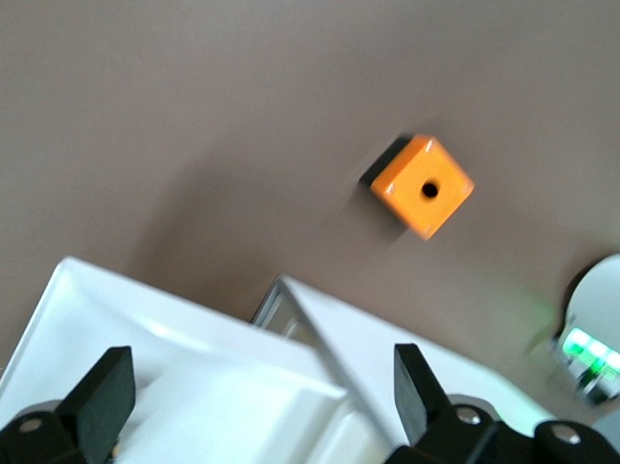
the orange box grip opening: 0.096 m
